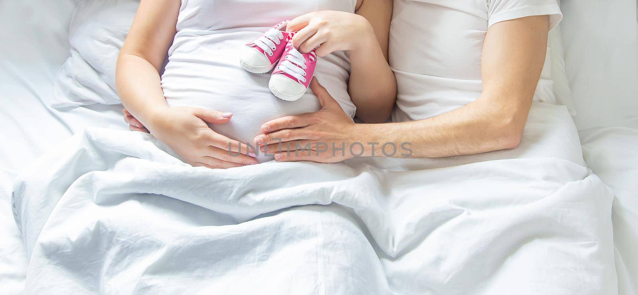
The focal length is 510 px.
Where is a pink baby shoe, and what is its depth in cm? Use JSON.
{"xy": [293, 73], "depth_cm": 73.4}
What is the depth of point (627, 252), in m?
0.666
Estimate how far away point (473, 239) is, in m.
0.637
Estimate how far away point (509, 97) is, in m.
0.720
